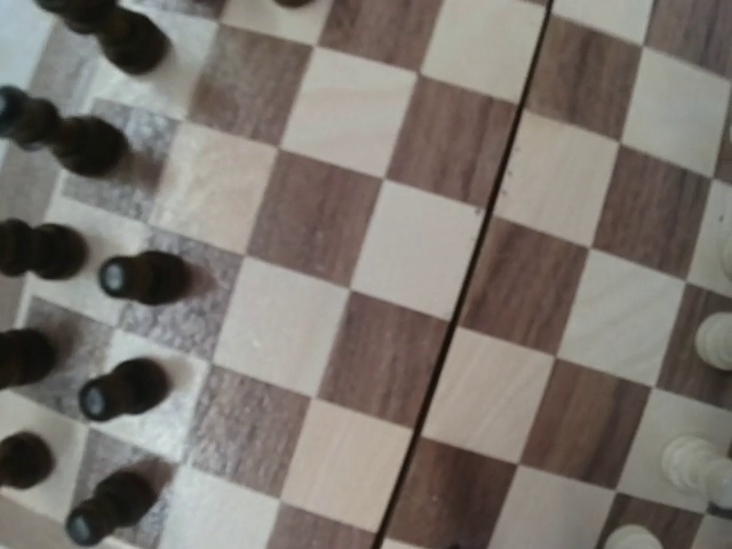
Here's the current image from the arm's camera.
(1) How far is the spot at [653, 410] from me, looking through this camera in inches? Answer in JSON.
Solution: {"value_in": 5.8}
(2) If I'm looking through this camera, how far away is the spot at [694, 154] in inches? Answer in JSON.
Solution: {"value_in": 5.9}
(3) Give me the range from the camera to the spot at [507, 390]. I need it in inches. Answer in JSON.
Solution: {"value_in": 5.9}
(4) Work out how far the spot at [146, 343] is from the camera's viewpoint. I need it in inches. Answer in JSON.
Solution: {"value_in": 6.2}
